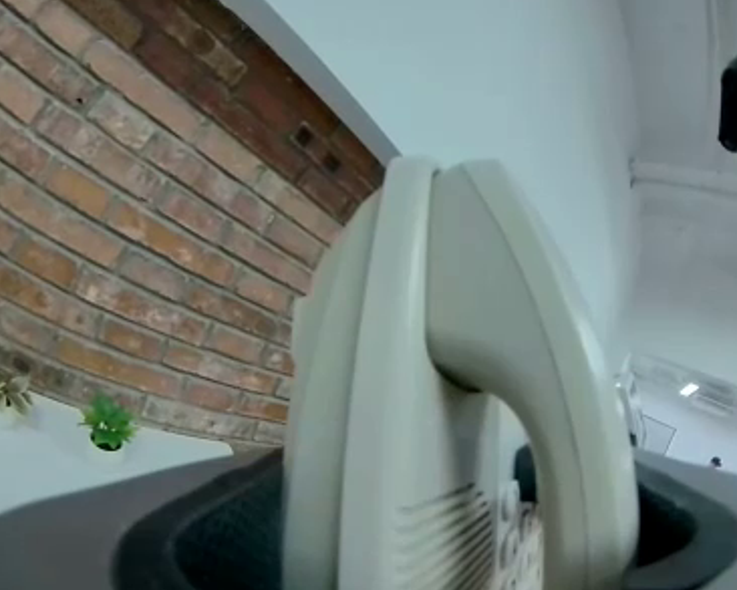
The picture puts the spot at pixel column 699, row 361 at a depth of 174.9 cm.
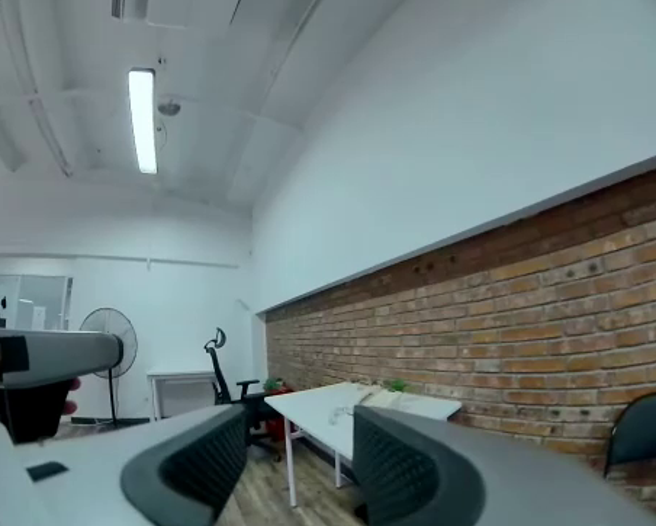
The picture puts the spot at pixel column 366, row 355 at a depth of 124.2 cm.
